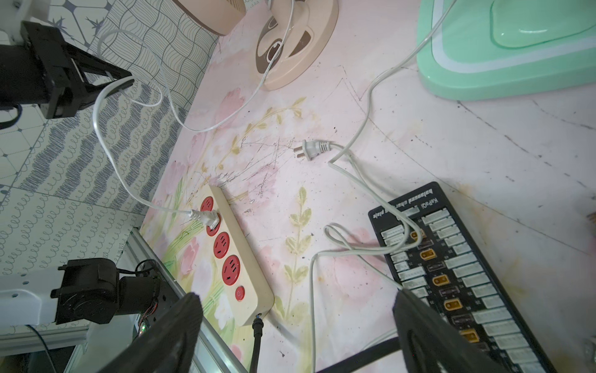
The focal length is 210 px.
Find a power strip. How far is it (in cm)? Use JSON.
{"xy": [249, 293], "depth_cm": 26.2}
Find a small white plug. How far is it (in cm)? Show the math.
Location: (311, 148)
Edge pixels: (293, 149), (326, 151)
Size in pixels = √((326 − 293)² + (151 − 149)²) = 33 px
Real size ≈ 4.6 cm
Depth = focal length × real size / size in pixels = 210 × 4.6 / 33 = 29.3 cm
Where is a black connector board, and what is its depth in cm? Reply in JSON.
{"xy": [444, 269], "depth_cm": 16.7}
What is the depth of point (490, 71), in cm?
18.7
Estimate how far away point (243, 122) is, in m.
0.457
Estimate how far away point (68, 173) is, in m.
0.539
